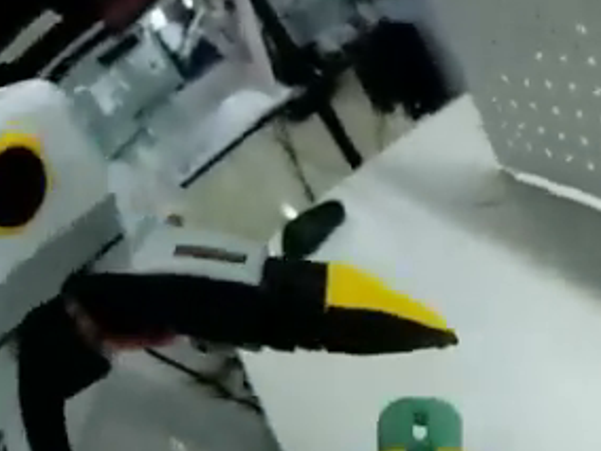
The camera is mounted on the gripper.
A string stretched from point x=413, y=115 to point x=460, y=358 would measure 252 cm.
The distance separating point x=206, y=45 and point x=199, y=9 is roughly 43 cm.
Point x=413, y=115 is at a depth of 265 cm.
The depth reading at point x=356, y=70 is 279 cm.
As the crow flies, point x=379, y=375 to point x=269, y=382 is 12 cm.
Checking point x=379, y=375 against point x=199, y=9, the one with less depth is point x=379, y=375.
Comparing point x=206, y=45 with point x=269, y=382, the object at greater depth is point x=206, y=45.
